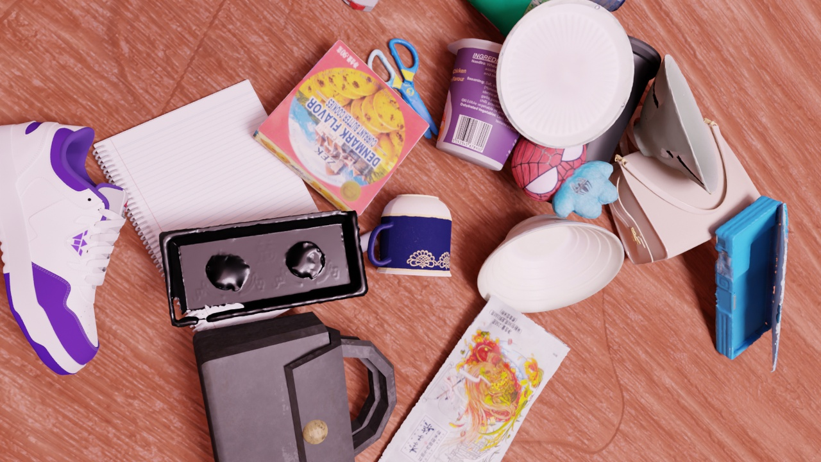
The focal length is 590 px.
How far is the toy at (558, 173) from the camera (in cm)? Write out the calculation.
Edges: (512, 171), (612, 171)
Actual size ≈ 11.5 cm
Apparent size = 612 − 512 = 100 px
Depth = focal length × actual size / apparent size = 590 × 11.5 / 100 = 67.8 cm
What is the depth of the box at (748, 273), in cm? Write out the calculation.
Edges: (782, 202), (772, 368)
Actual size ≈ 22.0 cm
Apparent size = √((782 − 772)² + (368 − 202)²) = 166 px
Depth = focal length × actual size / apparent size = 590 × 22.0 / 166 = 78.2 cm
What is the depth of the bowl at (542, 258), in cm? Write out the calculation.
Edges: (481, 265), (622, 265)
Actual size ≈ 17.1 cm
Apparent size = 622 − 481 = 141 px
Depth = focal length × actual size / apparent size = 590 × 17.1 / 141 = 71.6 cm
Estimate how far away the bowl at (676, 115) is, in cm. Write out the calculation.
Edges: (658, 69), (715, 190)
Actual size ≈ 16.4 cm
Apparent size = √((715 − 658)² + (190 − 69)²) = 134 px
Depth = focal length × actual size / apparent size = 590 × 16.4 / 134 = 72.2 cm
